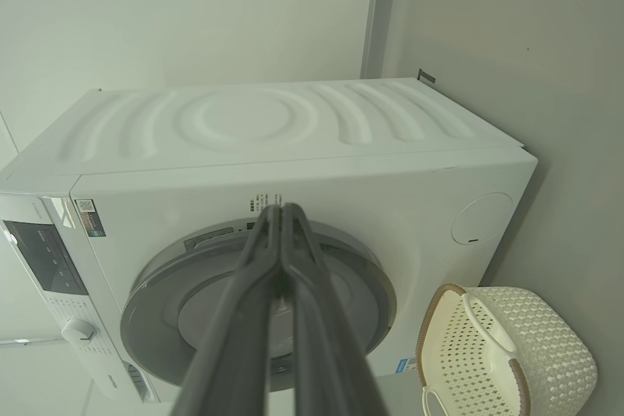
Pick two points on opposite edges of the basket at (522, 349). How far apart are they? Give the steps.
Real size ≈ 29.8 cm
Edges: (417, 349), (587, 349)
Apparent size = 587 - 417 = 170 px
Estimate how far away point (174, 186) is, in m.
0.444
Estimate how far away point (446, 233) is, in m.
0.561
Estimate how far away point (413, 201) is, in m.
0.511
